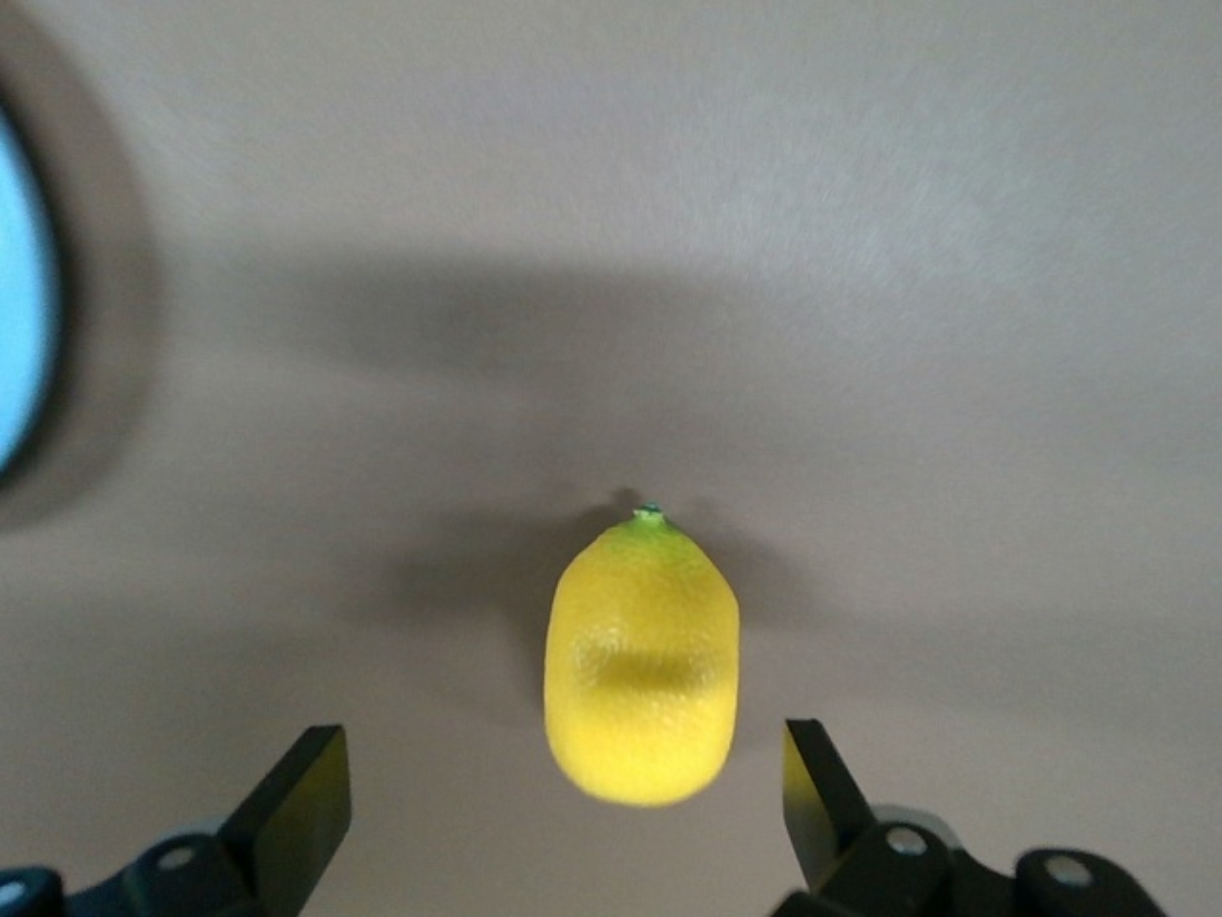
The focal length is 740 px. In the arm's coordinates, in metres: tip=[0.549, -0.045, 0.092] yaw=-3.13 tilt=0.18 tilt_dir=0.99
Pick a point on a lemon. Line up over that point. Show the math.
Lemon: at (642, 631)
Where the gripper would land: (588, 644)
Offset right in the picture: about 0.015 m
Offset up in the picture: about 0.004 m
Picture right, in the arm's axes = (cos(yaw), sin(yaw)) = (cos(-3.13), sin(-3.13)) = (-1.000, -0.012)
Picture up, in the arm's axes = (-sin(yaw), cos(yaw)) = (0.012, -1.000)
Move = offset right * picture right + offset up * picture up = 0.015 * (-1.000, -0.012) + 0.004 * (0.012, -1.000) = (-0.015, -0.004) m
Goal = tip + move = (0.549, -0.045) + (-0.015, -0.004) = (0.534, -0.049) m
Length of the move = sqrt((-0.015)^2 + (-0.004)^2) = 0.016 m
Lined up before moving (within 0.02 m)? 0.016 < 0.02, so yes
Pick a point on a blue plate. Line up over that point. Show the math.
Blue plate: at (31, 316)
Where the gripper would land: (588, 644)
Offset right in the picture: about -0.173 m
Offset up in the picture: about 0.087 m
Picture right, in the arm's axes = (cos(yaw), sin(yaw)) = (cos(-3.13), sin(-3.13)) = (-1.000, -0.012)
Picture up, in the arm's axes = (-sin(yaw), cos(yaw)) = (0.012, -1.000)
Move = offset right * picture right + offset up * picture up = -0.173 * (-1.000, -0.012) + 0.087 * (0.012, -1.000) = (0.174, -0.085) m
Goal = tip + move = (0.549, -0.045) + (0.174, -0.085) = (0.723, -0.130) m
Length of the move = sqrt(0.174^2 + (-0.085)^2) = 0.194 m
Lined up before moving (within 0.02 m)? 0.194 >= 0.02, so no
